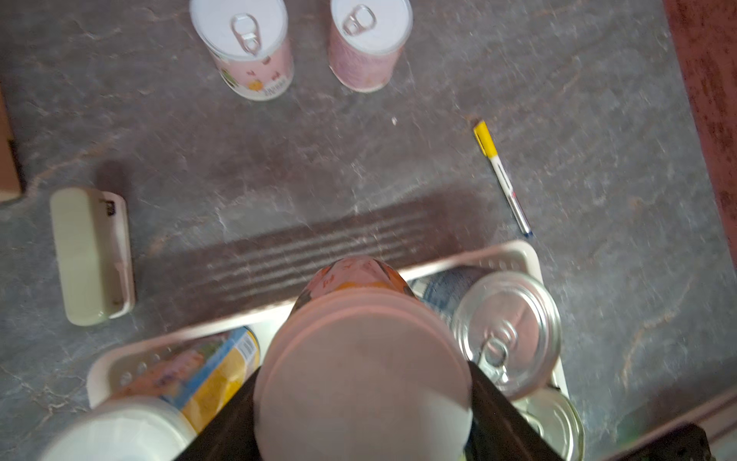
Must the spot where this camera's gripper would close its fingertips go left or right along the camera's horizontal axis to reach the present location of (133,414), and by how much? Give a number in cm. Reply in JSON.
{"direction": "left", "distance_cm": 10.4}

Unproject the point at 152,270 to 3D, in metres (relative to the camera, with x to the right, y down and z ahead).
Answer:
(-0.203, 0.037, 0.246)

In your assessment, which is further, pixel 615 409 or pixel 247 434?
pixel 615 409

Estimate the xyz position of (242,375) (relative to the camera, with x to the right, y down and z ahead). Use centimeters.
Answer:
(-9.4, 10.5, 19.7)

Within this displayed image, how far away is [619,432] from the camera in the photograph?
0.32 meters

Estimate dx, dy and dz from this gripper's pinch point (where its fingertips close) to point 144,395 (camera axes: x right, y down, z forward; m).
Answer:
(-0.108, 0.025, 0.030)

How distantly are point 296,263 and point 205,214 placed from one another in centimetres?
9.9

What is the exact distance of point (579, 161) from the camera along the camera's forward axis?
0.34m

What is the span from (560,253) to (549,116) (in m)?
0.17

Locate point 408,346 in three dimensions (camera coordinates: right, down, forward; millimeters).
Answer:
(12, 30, 71)

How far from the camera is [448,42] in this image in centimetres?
31.7

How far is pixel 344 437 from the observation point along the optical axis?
0.233ft

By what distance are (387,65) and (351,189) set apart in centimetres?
12.3

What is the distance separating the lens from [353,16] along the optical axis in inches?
9.20

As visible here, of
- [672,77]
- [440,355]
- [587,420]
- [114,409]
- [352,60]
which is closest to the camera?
[440,355]

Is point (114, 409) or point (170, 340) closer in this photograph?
point (114, 409)

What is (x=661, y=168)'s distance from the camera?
362 mm

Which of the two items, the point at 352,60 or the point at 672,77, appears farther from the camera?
the point at 672,77

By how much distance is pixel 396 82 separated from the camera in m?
0.30

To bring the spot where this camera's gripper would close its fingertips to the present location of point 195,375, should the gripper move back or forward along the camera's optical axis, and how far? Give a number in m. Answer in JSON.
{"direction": "forward", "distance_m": 0.058}

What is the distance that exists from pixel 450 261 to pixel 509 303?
0.163 feet

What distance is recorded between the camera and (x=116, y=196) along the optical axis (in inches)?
9.35

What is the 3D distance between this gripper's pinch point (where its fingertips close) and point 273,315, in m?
0.11

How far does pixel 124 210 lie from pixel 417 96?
1.053ft

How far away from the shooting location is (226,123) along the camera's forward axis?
0.27 m

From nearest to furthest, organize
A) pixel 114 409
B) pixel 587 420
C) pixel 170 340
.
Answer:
pixel 114 409 < pixel 170 340 < pixel 587 420

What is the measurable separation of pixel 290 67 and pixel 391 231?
19.3 cm
